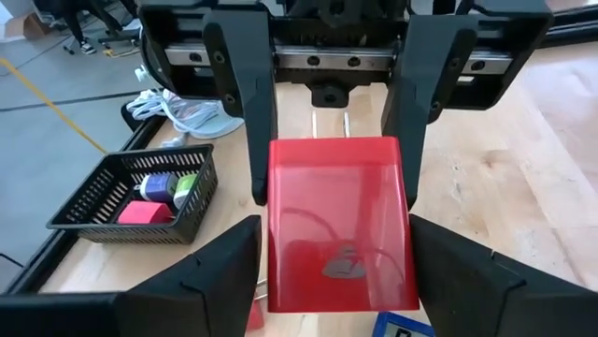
Could you tell me the width of the red block near column 338, row 225? [cm]
Answer:
4.5
